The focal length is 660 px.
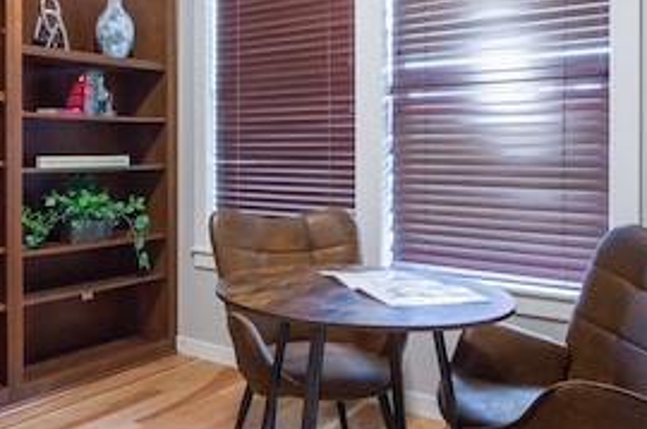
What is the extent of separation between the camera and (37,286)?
126 inches

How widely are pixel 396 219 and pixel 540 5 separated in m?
1.04

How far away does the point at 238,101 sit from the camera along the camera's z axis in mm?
3413

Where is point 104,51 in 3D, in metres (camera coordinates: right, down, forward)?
(-1.13, -0.84, 3.20)

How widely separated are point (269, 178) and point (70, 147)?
3.55 ft

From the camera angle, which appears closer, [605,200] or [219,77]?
[605,200]

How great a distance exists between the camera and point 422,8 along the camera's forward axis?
9.55 feet

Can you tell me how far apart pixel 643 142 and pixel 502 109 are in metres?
0.48

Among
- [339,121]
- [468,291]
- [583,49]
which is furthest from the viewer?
[339,121]

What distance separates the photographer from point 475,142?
9.38 ft

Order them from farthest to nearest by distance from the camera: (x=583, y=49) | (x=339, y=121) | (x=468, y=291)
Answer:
(x=339, y=121)
(x=583, y=49)
(x=468, y=291)

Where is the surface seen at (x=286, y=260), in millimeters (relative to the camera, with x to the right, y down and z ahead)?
(-166, 169, 2679)

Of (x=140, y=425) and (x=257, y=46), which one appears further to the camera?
(x=257, y=46)

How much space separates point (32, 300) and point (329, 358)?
56.8 inches

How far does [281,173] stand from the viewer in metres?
3.34

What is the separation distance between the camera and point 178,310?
12.1 ft

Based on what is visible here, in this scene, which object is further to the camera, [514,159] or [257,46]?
[257,46]

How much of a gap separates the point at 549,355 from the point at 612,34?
116 centimetres

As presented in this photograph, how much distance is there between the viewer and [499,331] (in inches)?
90.1

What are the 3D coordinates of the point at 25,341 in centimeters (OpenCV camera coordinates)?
(-151, 65, 320)

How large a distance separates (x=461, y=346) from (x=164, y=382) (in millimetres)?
1567

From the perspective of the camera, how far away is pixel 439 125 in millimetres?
2927

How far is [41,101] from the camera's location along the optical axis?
124 inches
